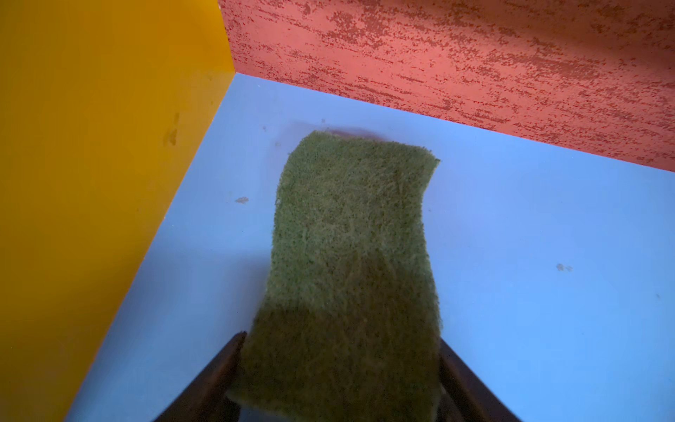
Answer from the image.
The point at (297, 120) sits 157mm from the camera.
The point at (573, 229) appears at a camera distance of 148mm.
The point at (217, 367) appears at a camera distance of 75mm.
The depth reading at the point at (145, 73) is 94mm.
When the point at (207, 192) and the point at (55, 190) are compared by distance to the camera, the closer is the point at (55, 190).
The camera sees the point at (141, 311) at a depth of 101mm.
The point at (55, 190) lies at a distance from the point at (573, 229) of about 244mm.
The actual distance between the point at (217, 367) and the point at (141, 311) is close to 52mm.
